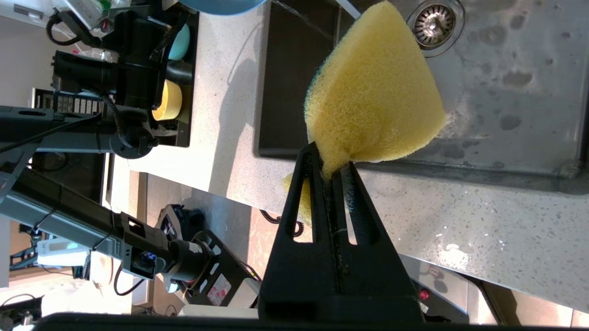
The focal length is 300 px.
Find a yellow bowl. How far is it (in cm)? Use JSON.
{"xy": [168, 111], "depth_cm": 84.3}
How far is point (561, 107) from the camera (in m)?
0.444
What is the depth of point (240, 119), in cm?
66.3
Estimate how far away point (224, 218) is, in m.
2.430
